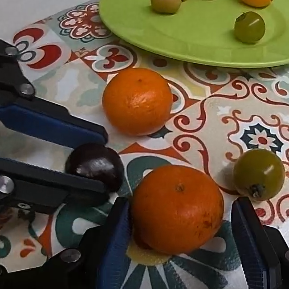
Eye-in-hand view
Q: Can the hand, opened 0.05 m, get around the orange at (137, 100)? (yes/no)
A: Yes
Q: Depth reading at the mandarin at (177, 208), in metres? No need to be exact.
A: 0.10 m
